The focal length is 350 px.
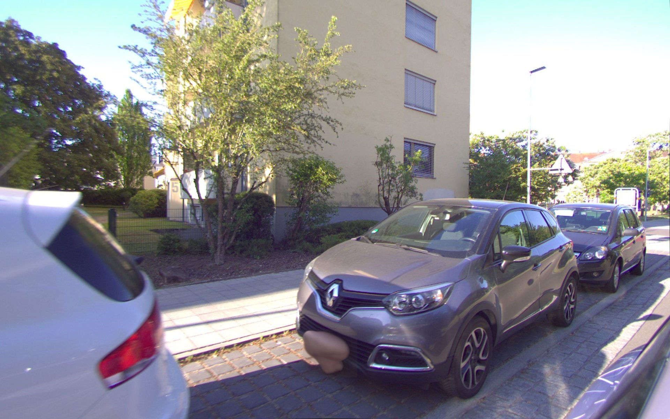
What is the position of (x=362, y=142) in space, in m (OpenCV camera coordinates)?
(1.19, -2.24, 12.74)

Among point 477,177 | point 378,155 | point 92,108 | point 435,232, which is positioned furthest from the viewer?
point 477,177

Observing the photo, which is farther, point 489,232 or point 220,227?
point 220,227

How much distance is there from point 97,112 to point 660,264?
44.0 ft

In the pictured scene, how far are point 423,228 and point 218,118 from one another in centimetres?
428

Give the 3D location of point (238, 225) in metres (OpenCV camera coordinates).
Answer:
(-1.88, 0.39, 7.08)

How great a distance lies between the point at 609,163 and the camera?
1847 inches

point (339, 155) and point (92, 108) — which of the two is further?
point (339, 155)

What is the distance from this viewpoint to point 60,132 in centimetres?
3029

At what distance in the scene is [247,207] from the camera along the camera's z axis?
7.06 meters

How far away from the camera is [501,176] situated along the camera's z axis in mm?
15422

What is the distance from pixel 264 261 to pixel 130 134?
14.1 ft

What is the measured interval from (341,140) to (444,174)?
624 cm

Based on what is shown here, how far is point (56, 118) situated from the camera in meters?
31.0

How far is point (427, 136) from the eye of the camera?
49.7 feet

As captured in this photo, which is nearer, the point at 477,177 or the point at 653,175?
the point at 477,177

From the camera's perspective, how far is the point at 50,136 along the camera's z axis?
3534 cm

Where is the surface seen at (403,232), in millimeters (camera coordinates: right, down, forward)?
(787, 278, 3731)

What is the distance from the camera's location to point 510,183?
1572cm

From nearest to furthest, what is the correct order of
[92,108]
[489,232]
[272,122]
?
[489,232]
[272,122]
[92,108]

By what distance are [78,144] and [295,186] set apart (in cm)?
3362

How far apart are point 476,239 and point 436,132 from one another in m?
13.2

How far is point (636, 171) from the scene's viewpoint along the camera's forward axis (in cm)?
3671
